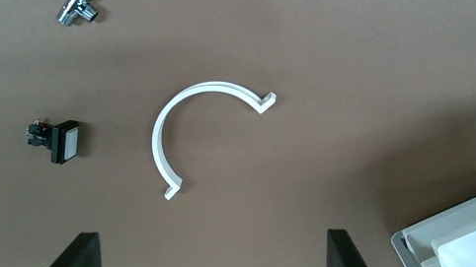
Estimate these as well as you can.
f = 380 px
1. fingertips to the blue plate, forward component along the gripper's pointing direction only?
This image doesn't seem to have a blue plate in it.
2. Give a pixel on a curve, and its distance along the optical axis in inches.
176,100, 19.0 in
